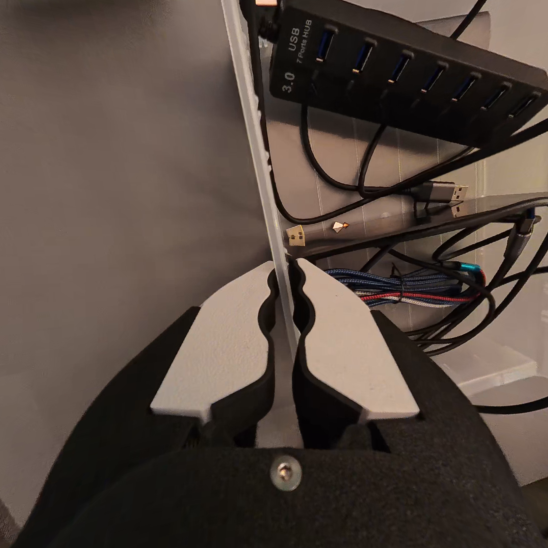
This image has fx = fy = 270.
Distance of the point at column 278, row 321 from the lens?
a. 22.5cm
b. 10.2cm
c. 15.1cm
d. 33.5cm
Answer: a.
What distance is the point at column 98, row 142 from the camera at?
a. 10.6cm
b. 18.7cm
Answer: b.
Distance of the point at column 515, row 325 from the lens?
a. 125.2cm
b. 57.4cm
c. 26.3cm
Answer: c.
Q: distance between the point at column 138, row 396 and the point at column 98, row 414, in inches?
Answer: 0.3in
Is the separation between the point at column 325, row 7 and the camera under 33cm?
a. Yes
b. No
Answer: a.
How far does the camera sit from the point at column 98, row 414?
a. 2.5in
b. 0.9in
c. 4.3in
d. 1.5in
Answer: a.
